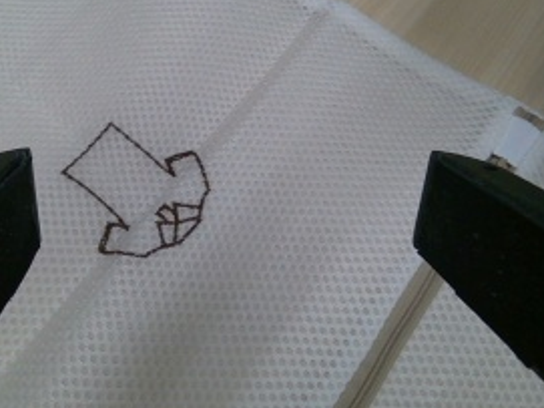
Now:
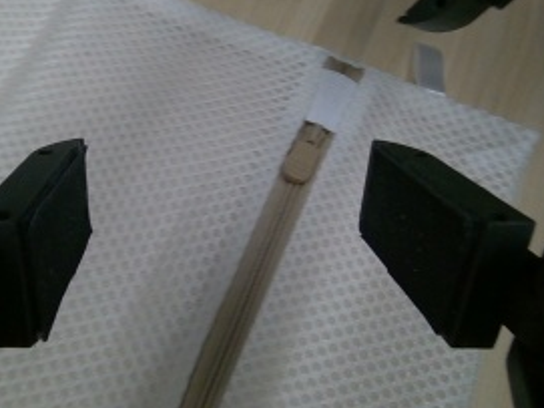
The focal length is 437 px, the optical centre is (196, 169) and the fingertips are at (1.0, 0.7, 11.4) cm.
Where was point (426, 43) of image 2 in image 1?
out of view
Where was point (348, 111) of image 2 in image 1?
[530, 152]
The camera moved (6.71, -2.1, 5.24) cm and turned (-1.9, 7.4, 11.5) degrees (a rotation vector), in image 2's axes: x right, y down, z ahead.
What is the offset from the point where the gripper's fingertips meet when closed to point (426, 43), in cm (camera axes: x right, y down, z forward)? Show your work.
Match in image 1: out of view, so can't triangulate
Depth ≈ 19.1 cm
Right of the camera = (x − centre x) × depth ÷ focal length = (426 − 196) × 19.1 ÷ 437 = 10.1 cm
Down from the camera = (y − centre y) × depth ÷ focal length = (43 − 169) × 19.1 ÷ 437 = -5.5 cm
From the fingertips = (right, down, depth) − fingertips = (10.1, -5.5, 19.1) − (1.0, 0.7, 11.4) = (9.1, -6.2, 7.7) cm
Between the fingers? no
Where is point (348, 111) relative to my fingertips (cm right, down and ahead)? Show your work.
Match in image 1: (530, 152)
Lens distortion: small
Corrected for the turn = (530, 152) rotated by (1.9, -7.4, -11.5) degrees = (439, 84)
Shift in x = 439 − 348 = 91 px
Pixels from centre = 439 − 196 = 243 px
Depth = (focal length × move right − pixels from centre × move ahead) ÷ shift = (437 × 6.71 − 243 × 5.24) ÷ 91 = (2932.27 − 1273.32) ÷ 91 = 1658.95 ÷ 91 = 18.2 cm
Right of the camera = (x − centre x) × depth ÷ focal length = (348 − 196) × 18.2 ÷ 437 = 6.3 cm
Down from the camera = (y − centre y) × depth ÷ focal length = (111 − 169) × 18.2 ÷ 437 = -2.4 cm
From the fingertips = (right, down, depth) − fingertips = (6.3, -2.4, 18.2) − (1.0, 0.7, 11.4) = (5.3, -3.1, 6.8) cm
Between the fingers? no
